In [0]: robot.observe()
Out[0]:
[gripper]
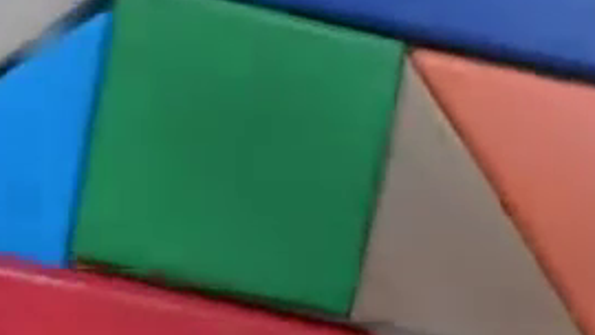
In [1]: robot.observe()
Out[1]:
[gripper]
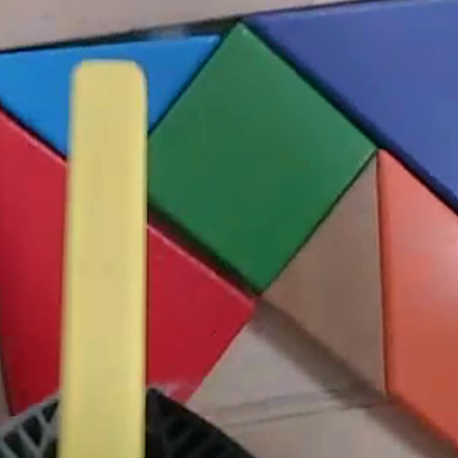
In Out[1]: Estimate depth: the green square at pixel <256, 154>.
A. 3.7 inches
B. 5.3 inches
B.
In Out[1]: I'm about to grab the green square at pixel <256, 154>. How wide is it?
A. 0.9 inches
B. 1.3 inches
B.
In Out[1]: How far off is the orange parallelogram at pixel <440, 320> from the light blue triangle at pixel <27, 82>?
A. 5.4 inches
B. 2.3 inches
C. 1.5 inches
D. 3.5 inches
D.
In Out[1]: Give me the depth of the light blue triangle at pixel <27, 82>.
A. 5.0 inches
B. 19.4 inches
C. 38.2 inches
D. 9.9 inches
A.
